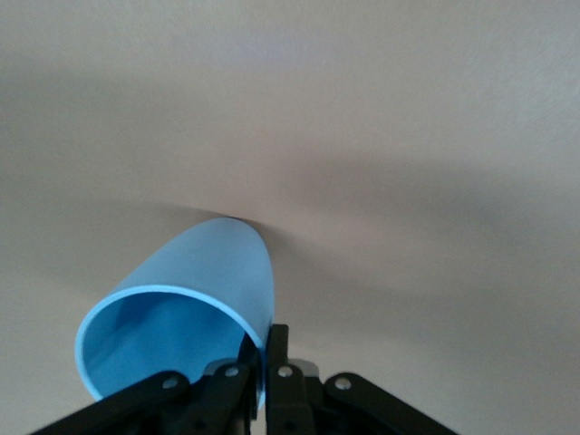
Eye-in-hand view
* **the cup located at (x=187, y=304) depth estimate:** 21.2 centimetres.
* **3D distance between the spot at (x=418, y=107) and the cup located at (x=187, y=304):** 17.7 centimetres.
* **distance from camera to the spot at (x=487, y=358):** 25.6 centimetres.
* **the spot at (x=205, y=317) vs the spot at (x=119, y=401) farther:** The spot at (x=205, y=317).
